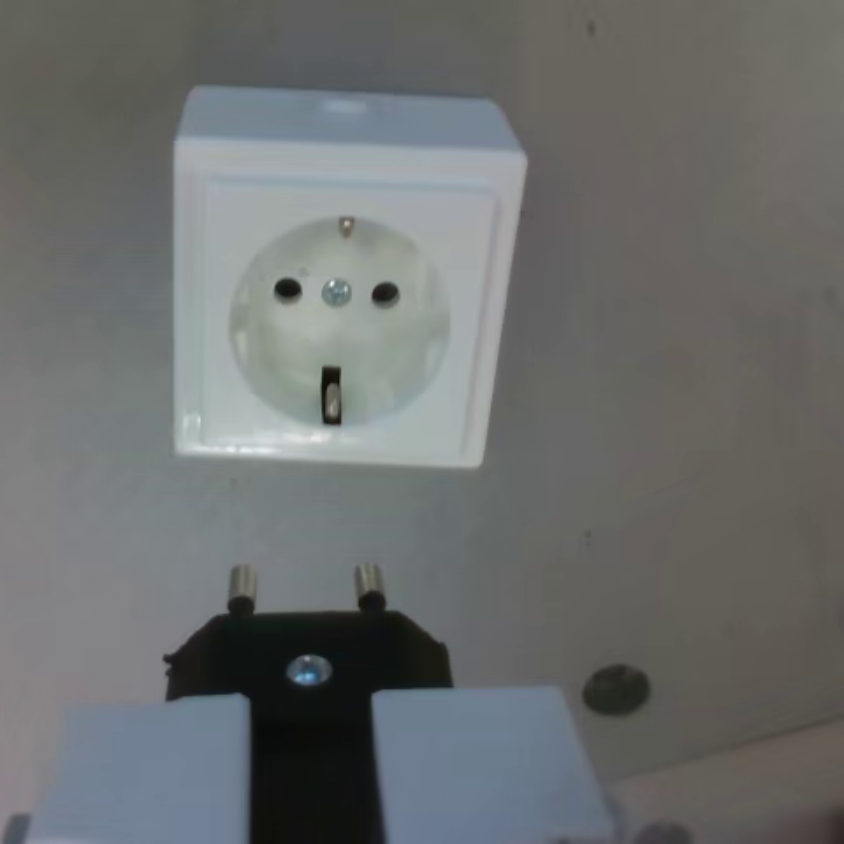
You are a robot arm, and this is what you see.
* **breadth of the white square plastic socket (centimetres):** 6
